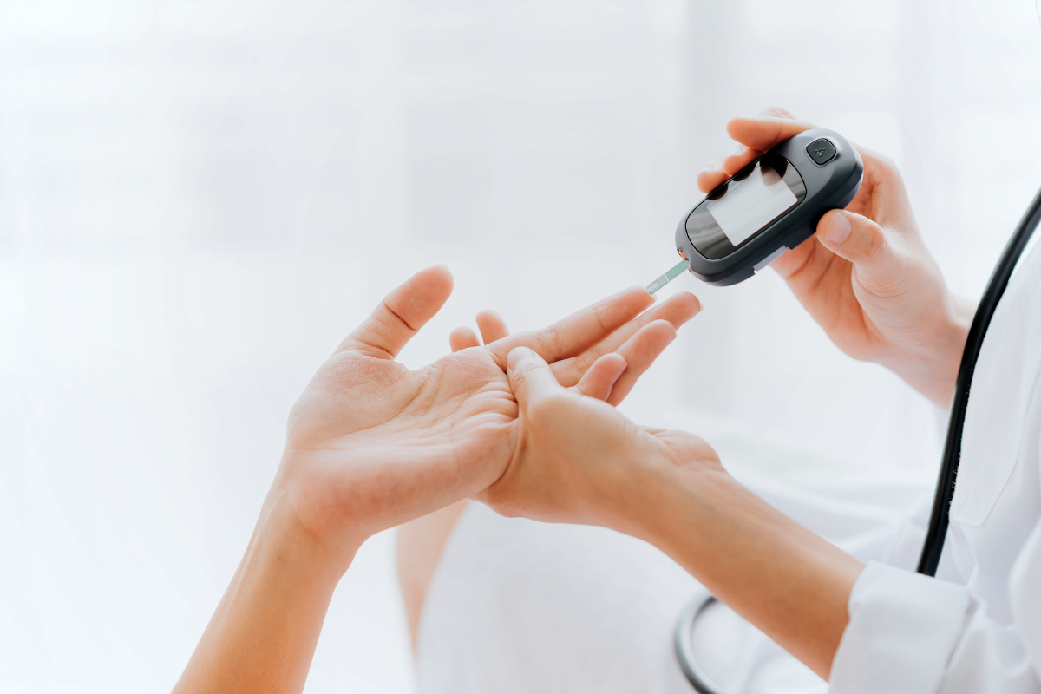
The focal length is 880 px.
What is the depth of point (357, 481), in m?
0.309
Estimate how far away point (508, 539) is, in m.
0.393
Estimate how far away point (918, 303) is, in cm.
38.4
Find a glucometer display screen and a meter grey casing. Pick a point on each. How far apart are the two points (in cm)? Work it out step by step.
Glucometer display screen: at (744, 206), depth ≈ 36.6 cm
Meter grey casing: at (790, 222), depth ≈ 35.0 cm
Offset in the image plane ≈ 1.7 cm
Depth offset = 36.6 - 35.0 = 1.6 cm
Straight-line distance = √(offset in the image plane² + depth offset²) = √(1.7² + 1.6²) = 2.3 cm
